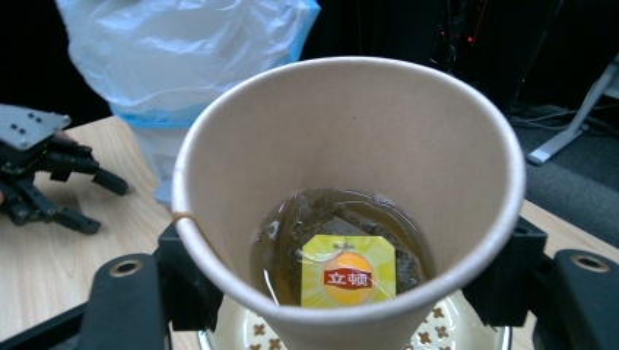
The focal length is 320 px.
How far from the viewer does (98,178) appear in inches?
15.40

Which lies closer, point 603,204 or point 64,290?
point 64,290

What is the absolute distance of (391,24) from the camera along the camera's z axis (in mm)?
1522

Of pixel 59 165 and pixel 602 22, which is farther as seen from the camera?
pixel 602 22

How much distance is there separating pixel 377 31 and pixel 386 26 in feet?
0.168

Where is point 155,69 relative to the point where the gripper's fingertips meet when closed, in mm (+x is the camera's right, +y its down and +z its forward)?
(-138, -95, 152)

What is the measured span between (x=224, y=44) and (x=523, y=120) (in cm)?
191.9

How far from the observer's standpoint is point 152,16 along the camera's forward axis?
237 millimetres

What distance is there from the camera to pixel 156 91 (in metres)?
0.279

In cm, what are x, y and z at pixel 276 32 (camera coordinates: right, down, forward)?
(-2.9, -12.7, 28.4)

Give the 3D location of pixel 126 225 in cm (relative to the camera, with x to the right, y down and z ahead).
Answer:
(-21.6, 6.0, 37.2)

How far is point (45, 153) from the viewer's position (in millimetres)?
355

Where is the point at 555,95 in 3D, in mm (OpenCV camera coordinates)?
(1393, -448, 1779)

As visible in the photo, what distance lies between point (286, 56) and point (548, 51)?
6.374 ft

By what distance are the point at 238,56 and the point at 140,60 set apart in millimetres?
80

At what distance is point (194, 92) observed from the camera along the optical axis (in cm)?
27.8

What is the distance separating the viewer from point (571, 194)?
1329mm

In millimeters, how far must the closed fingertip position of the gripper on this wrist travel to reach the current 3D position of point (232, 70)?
206

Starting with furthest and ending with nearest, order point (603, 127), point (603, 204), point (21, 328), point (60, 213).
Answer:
point (603, 127)
point (603, 204)
point (60, 213)
point (21, 328)

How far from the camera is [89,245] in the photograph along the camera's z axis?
35.0 cm

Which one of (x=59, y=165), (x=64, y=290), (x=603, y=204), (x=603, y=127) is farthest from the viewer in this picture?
(x=603, y=127)

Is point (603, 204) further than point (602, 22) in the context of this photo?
No

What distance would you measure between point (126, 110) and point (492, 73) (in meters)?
1.910

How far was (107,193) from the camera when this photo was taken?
1.357 feet

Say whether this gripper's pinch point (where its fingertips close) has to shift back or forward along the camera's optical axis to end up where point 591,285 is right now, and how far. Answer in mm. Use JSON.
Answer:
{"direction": "back", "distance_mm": 56}

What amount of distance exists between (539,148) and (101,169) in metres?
1.778

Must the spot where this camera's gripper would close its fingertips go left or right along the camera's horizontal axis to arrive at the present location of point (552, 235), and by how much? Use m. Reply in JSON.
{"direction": "right", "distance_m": 0.264}
